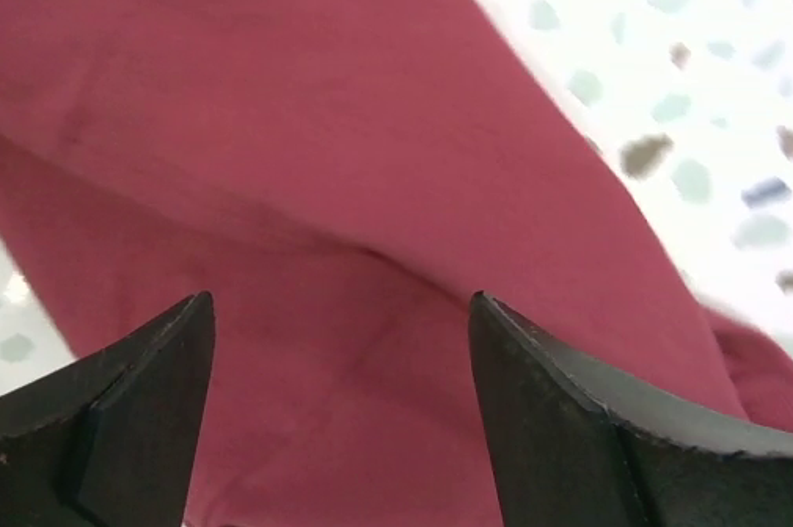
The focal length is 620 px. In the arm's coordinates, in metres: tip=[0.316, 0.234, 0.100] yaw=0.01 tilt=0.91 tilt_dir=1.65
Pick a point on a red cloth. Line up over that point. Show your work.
Red cloth: pixel (303, 85)
Where the gripper would land: (359, 292)
Gap right in the image: about -0.019 m
Gap up in the image: about 0.072 m
Image right, in the arm's axes = (cos(yaw), sin(yaw)) = (cos(0.01), sin(0.01)) = (1.000, 0.010)
Image up, in the arm's axes = (-sin(yaw), cos(yaw)) = (-0.010, 1.000)
Move = gap right * image right + gap up * image up = -0.019 * (1.000, 0.010) + 0.072 * (-0.010, 1.000) = (-0.020, 0.072) m
Target = tip + move = (0.316, 0.234) + (-0.020, 0.072) = (0.296, 0.306) m
Length of the move = sqrt((-0.020)^2 + 0.072^2) = 0.075 m
Lined up to begin with (within 0.02 m)? 0.075 >= 0.02, so no
